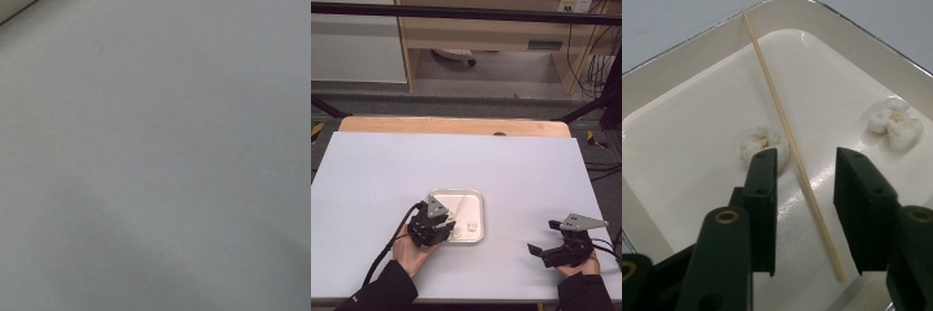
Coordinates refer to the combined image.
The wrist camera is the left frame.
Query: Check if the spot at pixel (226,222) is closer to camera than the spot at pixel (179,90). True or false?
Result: true
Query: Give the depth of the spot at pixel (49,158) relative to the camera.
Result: ~14.3 centimeters
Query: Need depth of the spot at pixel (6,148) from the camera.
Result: ~14.7 centimeters
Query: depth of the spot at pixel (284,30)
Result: ~17.5 centimeters
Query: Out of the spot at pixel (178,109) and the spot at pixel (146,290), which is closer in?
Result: the spot at pixel (146,290)
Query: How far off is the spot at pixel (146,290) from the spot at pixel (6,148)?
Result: ~7.2 centimeters
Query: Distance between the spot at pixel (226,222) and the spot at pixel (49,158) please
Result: ~6.2 centimeters
